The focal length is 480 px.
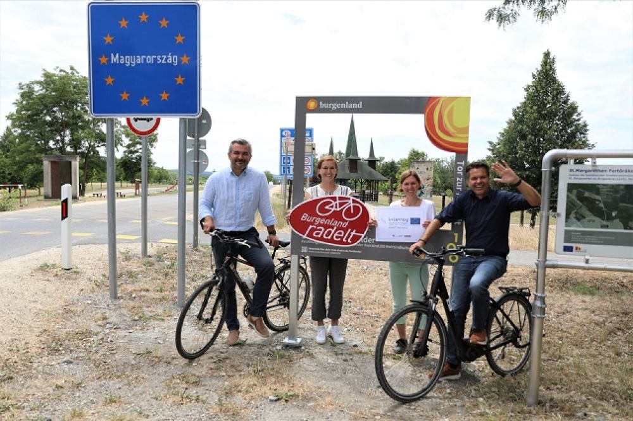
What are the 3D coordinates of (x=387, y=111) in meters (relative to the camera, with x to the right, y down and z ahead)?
(0.62, -0.86, 4.21)

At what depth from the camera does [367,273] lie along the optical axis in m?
8.16

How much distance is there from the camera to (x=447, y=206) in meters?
3.94

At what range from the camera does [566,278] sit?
24.6 feet

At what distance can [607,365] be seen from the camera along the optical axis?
13.9ft

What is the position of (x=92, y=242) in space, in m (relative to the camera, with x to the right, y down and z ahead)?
(-4.76, 0.67, 10.23)

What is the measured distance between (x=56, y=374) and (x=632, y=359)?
4990mm

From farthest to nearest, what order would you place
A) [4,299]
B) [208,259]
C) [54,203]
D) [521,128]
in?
[521,128], [54,203], [208,259], [4,299]

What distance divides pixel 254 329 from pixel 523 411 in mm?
2663

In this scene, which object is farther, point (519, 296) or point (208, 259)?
point (208, 259)

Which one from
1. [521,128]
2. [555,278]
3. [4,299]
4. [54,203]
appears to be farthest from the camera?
[521,128]

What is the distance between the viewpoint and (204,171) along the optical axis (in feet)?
32.3

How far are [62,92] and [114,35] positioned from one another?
32032 millimetres

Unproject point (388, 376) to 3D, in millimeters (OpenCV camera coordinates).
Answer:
(531, 1214, 3533)

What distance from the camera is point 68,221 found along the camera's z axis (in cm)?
687

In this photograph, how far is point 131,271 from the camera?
7.23m

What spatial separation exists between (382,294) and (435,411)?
3460 mm

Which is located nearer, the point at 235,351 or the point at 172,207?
the point at 235,351

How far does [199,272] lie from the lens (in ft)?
25.4

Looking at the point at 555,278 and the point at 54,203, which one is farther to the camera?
the point at 54,203

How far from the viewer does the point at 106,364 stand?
4.04 m

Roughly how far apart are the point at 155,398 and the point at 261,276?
4.46ft

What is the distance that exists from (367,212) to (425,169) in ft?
2.32
